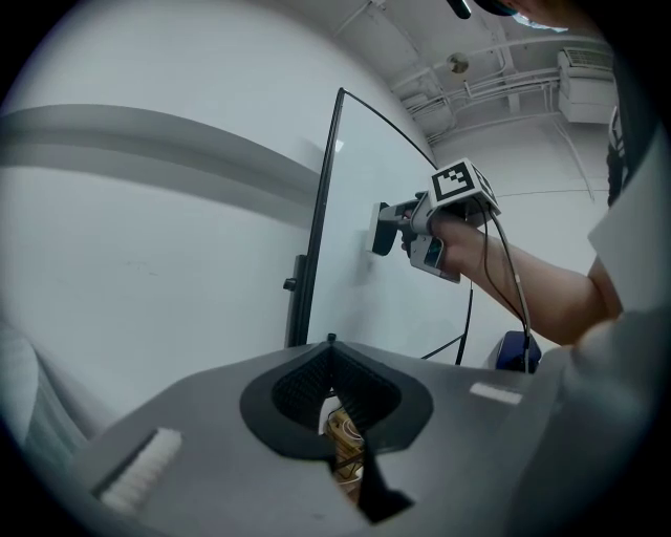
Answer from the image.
Input: what is distance between the surface at column 213, row 159 and the surface at column 340, row 333
Output: Just about 66.4 cm.
Input: Distance between the surface at column 463, row 200 and the surface at column 462, row 294 please
Output: It's about 91.8 cm.
Input: What's nearer the camera in this picture, the surface at column 213, row 159 or the surface at column 340, row 333?
Output: The surface at column 340, row 333 sits closer.
